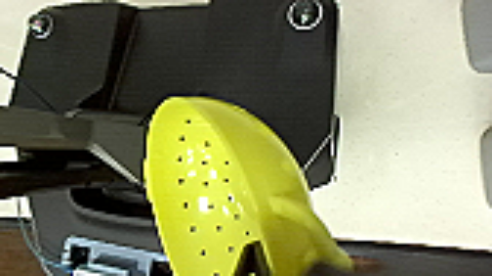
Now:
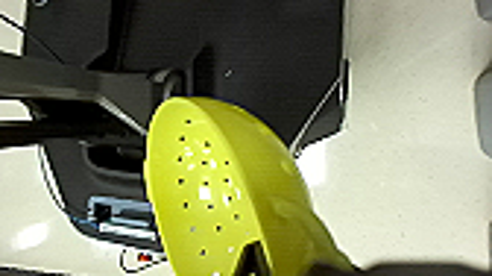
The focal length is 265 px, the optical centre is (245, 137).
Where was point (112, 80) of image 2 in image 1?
[106, 127]
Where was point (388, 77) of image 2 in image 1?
[375, 128]
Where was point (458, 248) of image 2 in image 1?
out of view
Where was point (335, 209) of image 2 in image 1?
hidden
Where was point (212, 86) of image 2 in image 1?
hidden
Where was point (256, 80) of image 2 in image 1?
hidden
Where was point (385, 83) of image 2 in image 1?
[373, 134]
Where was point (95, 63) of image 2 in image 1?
[89, 99]
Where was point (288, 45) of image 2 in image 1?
[283, 98]
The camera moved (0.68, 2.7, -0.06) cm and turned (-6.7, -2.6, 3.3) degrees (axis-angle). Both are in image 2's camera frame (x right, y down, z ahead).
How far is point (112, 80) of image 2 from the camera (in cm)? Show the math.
Same point in image 1: (106, 127)
Lens distortion: small
Corrected for the turn = (106, 127) rotated by (6.7, 2.6, -3.3) degrees = (119, 104)
Parallax in y = 104 - 80 = 24 px
Pixels from centre = 104 - 137 = -33 px
Depth = (focal length * move down - pixels from centre * move ahead) / parallax = (265 * 2.7 - (-33) * (-0.06)) / 24 = (715.5 - 1.98) / 24 = 713.52 / 24 = 29.7 cm
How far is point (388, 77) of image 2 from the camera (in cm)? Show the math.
Same point in image 1: (375, 128)
Lens distortion: small
Corrected for the turn = (375, 128) rotated by (6.7, 2.6, -3.3) degrees = (390, 88)
Parallax in y = 88 - 77 = 11 px
Pixels from centre = 88 - 137 = -49 px
Depth = (focal length * move down - pixels from centre * move ahead) / parallax = (265 * 2.7 - (-49) * (-0.06)) / 11 = (715.5 - 2.94) / 11 = 712.56 / 11 = 64.8 cm
